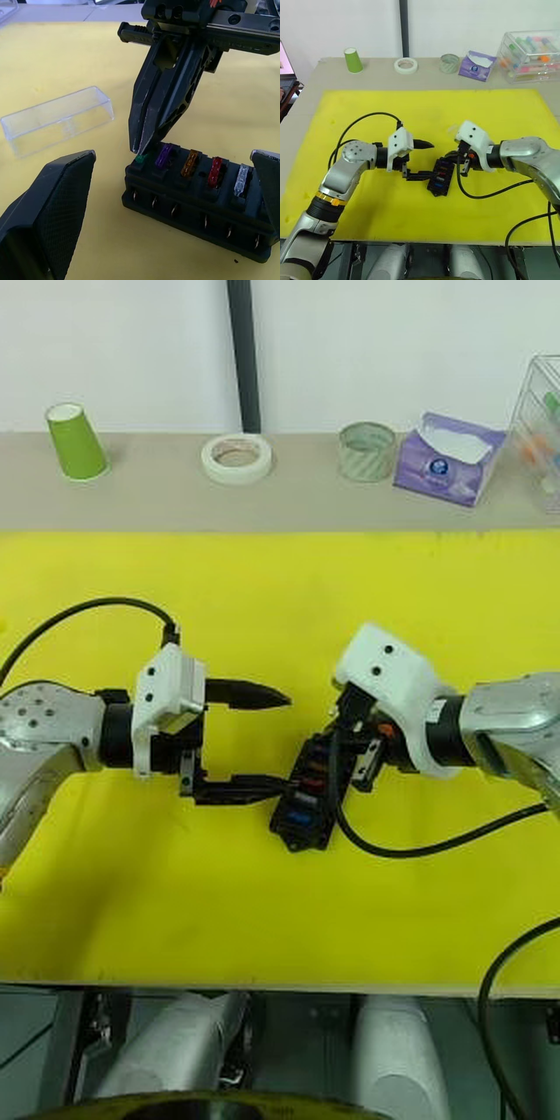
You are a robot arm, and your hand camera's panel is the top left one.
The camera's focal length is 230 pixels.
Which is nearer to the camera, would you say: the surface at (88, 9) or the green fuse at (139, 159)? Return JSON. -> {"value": "green fuse at (139, 159)"}
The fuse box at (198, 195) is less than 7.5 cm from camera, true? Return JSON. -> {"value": false}
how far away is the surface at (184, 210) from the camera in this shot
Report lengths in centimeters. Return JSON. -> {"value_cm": 14.6}
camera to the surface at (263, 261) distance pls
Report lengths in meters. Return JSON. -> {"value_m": 0.128}
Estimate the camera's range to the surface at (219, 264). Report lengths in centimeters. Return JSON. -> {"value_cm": 13.3}
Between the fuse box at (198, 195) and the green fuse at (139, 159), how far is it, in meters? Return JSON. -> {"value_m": 0.043}
